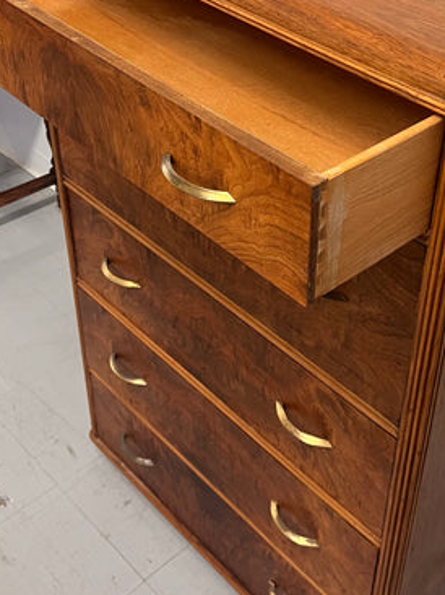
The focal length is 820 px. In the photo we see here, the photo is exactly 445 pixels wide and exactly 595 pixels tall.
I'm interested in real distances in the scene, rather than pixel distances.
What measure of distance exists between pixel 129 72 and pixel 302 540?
0.67 metres

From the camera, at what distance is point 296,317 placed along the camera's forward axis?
35.1 inches

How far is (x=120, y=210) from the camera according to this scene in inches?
42.9

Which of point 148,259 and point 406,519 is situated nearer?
point 406,519

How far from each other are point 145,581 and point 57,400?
439 millimetres

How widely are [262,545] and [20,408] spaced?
0.66 metres

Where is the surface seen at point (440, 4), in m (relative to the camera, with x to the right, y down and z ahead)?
(0.19, -0.25, 0.67)

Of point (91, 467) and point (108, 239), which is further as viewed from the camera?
point (91, 467)

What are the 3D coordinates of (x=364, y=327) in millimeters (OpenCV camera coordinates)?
(141, 29, 815)

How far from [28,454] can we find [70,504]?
0.15 metres

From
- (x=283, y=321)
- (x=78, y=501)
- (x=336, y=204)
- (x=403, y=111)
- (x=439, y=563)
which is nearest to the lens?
(x=336, y=204)

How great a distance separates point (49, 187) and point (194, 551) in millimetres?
1145

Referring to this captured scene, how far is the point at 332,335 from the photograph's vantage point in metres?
0.86

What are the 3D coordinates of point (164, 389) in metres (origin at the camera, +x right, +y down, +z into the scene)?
(-0.08, 0.13, 1.24)

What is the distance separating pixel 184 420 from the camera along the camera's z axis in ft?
4.05

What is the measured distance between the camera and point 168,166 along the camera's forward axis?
692mm

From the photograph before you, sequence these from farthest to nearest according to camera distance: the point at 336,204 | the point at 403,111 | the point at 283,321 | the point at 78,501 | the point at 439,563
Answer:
the point at 78,501, the point at 439,563, the point at 283,321, the point at 403,111, the point at 336,204

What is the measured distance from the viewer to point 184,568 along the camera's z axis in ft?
4.70

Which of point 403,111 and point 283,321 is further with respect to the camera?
point 283,321

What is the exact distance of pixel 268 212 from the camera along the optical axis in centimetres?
61

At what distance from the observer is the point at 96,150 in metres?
0.80

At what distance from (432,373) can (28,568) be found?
0.92 metres

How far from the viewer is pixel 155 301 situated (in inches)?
44.8
